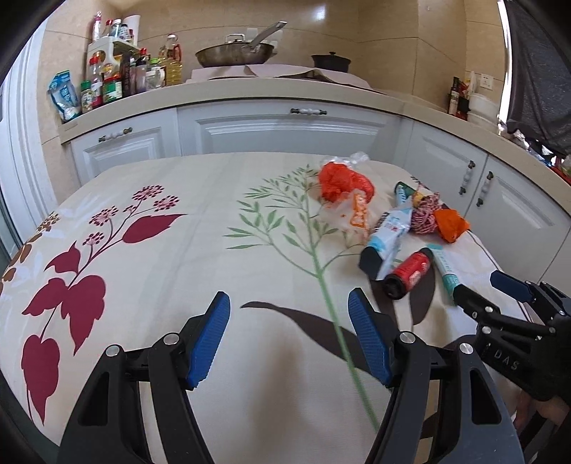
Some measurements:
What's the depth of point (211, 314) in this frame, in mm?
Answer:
90 mm
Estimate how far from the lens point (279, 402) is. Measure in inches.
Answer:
3.9 in
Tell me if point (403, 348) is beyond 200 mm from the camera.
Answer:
nope
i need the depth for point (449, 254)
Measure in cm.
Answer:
20.8 cm
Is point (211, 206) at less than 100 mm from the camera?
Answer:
nope
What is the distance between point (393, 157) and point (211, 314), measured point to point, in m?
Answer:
0.928 m
